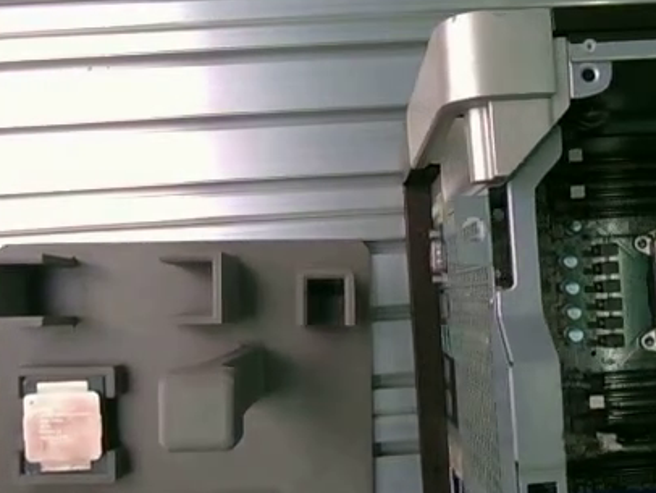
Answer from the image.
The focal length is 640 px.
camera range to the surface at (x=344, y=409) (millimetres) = 369
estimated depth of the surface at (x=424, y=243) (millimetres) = 362
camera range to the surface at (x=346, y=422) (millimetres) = 368
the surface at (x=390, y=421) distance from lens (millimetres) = 374
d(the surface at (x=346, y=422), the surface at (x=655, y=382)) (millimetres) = 177
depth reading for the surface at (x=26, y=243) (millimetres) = 388
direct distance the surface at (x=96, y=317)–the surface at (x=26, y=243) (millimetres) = 62
